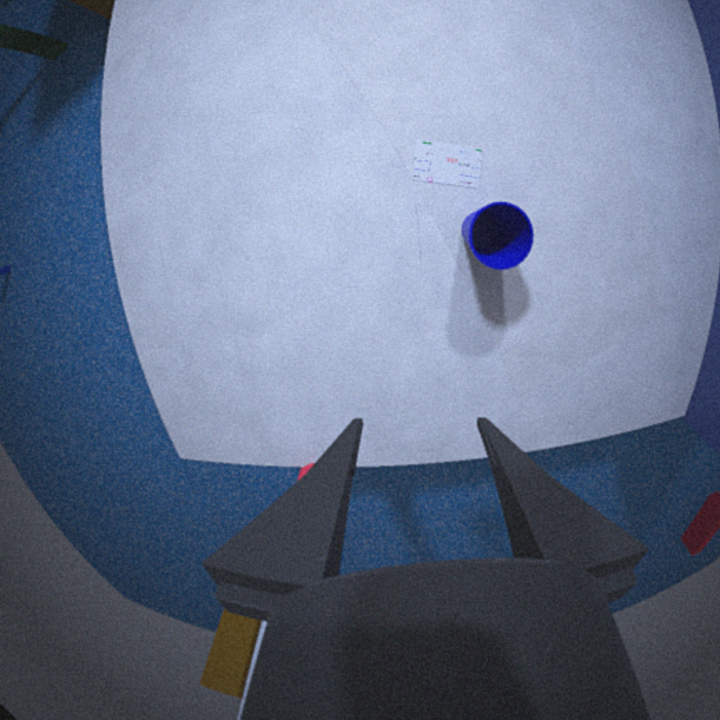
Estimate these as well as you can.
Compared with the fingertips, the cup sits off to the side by 11.9 centimeters to the right.
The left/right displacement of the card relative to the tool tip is 5.0 centimeters to the right.
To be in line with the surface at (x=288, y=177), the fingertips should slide 15.5 centimeters to the left.
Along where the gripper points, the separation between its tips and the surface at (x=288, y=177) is 30.3 centimeters.
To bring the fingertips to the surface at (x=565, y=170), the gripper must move 21.9 centimeters to the right, 17.7 centimeters up and 30.6 centimeters forward.
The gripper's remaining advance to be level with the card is 30.3 centimeters.
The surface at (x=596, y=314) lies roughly 43.5 centimeters from the fingertips.
